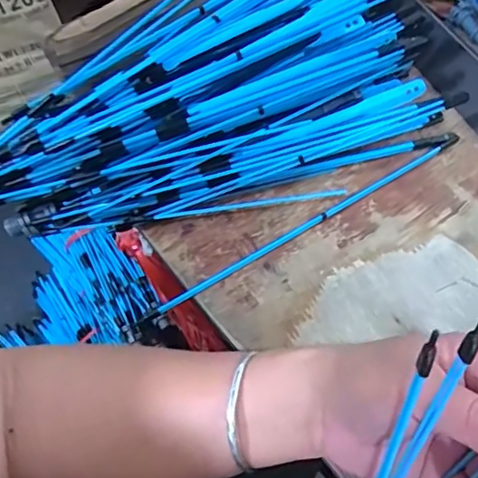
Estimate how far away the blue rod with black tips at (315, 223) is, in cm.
36.6
